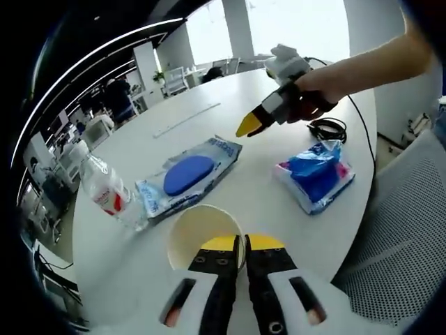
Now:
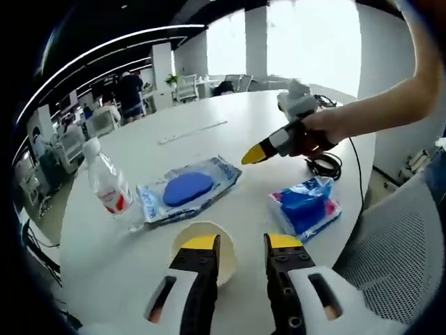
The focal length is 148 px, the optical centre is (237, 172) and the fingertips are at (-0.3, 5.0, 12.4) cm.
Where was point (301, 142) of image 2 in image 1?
[297, 106]
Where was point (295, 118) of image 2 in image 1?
[286, 81]
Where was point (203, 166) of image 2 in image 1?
[201, 149]
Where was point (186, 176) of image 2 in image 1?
[185, 162]
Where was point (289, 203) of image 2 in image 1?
[299, 171]
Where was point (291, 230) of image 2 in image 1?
[306, 199]
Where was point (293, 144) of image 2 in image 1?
[289, 108]
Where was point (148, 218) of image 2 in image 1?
[150, 213]
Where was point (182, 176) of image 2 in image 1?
[180, 163]
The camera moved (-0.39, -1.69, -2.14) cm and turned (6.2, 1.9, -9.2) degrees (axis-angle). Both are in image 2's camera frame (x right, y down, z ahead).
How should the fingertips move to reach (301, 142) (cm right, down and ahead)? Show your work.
In image 1: (297, 106)
Lens distortion: too large to triangulate
Depth ≈ 24.5 cm
Right of the camera ≈ 11.5 cm
Down from the camera ≈ -5.4 cm
From the fingertips = (right, down, depth) − fingertips = (11.5, -5.4, 24.5) − (-0.3, 5.0, 12.4) = (11.8, -10.4, 12.1) cm
Between the fingers? no
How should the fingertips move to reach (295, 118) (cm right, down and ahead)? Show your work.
In image 1: (286, 81)
Lens distortion: too large to triangulate
Depth ≈ 23.2 cm
Right of the camera ≈ 10.1 cm
Down from the camera ≈ -9.2 cm
From the fingertips = (right, down, depth) − fingertips = (10.1, -9.2, 23.2) − (-0.3, 5.0, 12.4) = (10.4, -14.2, 10.8) cm
Between the fingers? no
